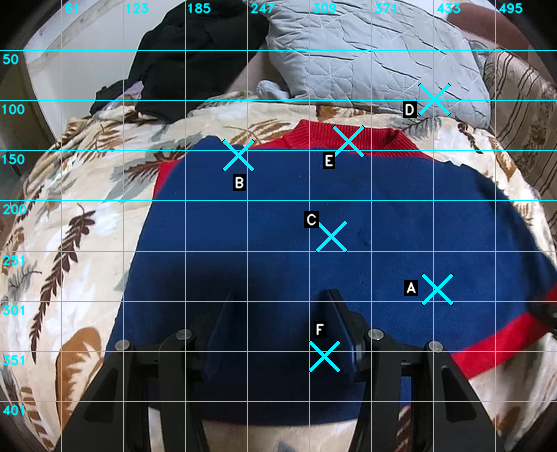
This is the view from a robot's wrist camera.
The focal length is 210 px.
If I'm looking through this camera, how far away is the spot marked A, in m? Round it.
0.12 m.

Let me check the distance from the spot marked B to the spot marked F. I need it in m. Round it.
0.19 m.

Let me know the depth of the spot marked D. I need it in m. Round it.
0.26 m.

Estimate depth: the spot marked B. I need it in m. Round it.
0.20 m.

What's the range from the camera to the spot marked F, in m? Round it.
0.10 m.

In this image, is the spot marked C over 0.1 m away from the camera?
Yep.

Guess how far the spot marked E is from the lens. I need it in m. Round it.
0.23 m.

